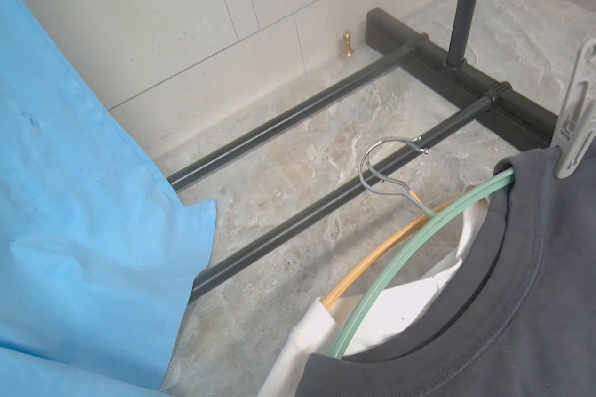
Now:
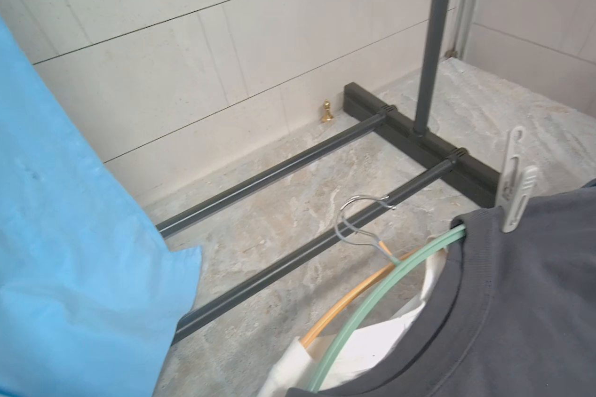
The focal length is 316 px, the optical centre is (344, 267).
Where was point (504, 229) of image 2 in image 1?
[560, 174]
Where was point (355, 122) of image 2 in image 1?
[379, 55]
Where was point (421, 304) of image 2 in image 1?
[458, 261]
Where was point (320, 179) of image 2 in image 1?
[340, 124]
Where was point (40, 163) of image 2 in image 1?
[35, 108]
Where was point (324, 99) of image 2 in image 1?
[344, 30]
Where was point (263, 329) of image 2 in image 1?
[282, 287]
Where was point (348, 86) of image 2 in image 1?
[371, 13]
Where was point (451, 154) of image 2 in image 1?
[491, 90]
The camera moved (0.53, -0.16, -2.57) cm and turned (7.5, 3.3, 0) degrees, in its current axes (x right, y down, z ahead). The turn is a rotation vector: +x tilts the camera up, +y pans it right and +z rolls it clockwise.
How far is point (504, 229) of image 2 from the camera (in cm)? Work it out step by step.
Same point in image 1: (560, 174)
Lens distortion: small
Without the rotation = (560, 174) rotated by (-7.5, -3.3, 0) degrees = (529, 220)
Shift in x = 529 - 504 = 25 px
Pixels from centre = 529 - 344 = 185 px
Depth = (focal length · move right - pixels from centre · move ahead) / shift = (316 · 0.53 - 185 · (-2.57)) / 25 = (167.48 - (-475.45)) / 25 = 642.93 / 25 = 25.7 cm
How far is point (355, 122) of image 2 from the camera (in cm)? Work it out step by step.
Same point in image 1: (379, 55)
Lens distortion: small, but non-square pixels can throw off triangulation
Depth by eye ≈ 58.5 cm
